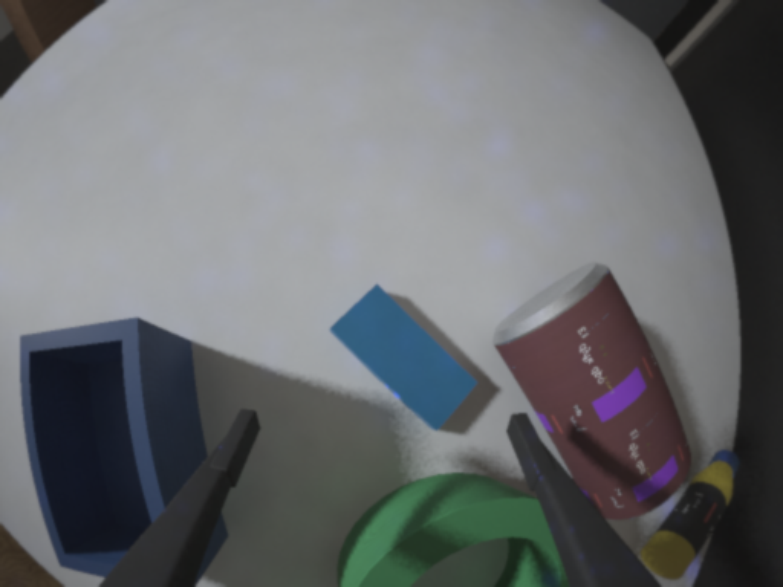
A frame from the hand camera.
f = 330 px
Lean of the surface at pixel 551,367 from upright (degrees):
28
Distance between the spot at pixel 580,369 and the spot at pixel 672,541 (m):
0.19
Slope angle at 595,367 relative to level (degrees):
35
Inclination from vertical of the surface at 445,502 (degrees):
0
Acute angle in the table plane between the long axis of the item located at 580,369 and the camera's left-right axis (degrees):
57
